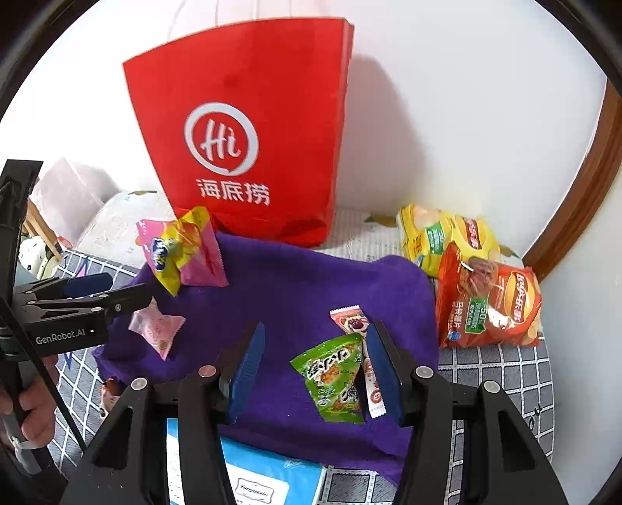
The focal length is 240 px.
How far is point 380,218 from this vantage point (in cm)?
37.0

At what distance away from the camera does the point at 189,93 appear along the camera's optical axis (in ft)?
0.507

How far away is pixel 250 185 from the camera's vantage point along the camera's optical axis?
0.238 metres

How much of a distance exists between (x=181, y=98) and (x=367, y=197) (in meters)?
0.303

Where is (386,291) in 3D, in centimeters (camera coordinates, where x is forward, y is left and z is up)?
(25.8, -7.9, -3.0)

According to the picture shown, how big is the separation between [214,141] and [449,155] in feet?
1.021

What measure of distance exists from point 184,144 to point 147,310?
0.187 metres

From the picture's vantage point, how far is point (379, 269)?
10.42 inches

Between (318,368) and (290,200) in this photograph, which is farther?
(290,200)

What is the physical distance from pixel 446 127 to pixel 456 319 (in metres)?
0.251

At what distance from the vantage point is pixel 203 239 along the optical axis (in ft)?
0.864

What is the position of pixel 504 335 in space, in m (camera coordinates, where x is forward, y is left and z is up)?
(0.217, -0.232, -0.088)

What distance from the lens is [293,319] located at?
0.835ft

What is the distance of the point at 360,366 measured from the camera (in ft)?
0.678

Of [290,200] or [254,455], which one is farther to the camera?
[290,200]

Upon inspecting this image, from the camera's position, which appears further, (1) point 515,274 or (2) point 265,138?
(1) point 515,274

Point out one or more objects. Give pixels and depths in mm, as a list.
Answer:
- green snack packet (334, 375): 180 mm

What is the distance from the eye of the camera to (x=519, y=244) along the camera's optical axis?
1.244ft
